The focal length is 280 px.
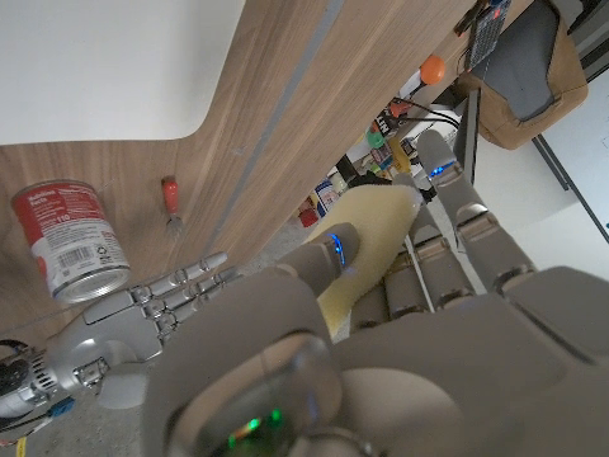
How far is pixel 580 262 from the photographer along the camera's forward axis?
1.581 meters

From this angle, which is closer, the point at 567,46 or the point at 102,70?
the point at 102,70

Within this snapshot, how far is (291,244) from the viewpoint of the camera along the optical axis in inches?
48.15

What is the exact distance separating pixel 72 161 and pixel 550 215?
7.419ft

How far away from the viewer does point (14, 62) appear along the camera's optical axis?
0.206 metres

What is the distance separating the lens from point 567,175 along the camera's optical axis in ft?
4.681

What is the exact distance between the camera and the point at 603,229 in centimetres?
135.9

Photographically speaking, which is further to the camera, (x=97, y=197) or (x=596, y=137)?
(x=596, y=137)

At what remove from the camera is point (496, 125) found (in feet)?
4.736

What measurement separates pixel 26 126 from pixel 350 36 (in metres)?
0.316

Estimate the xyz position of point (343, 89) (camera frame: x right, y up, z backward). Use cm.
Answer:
(6.3, 19.4, -43.5)

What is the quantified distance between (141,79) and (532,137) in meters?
1.844

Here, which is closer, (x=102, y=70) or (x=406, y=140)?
(x=102, y=70)

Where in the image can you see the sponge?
[366, 244]

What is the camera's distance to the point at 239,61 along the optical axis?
1.003 feet

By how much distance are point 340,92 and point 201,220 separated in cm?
33.6

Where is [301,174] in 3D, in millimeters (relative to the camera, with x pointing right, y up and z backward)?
(-2, 107, -628)

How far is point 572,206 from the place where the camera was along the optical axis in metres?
1.537
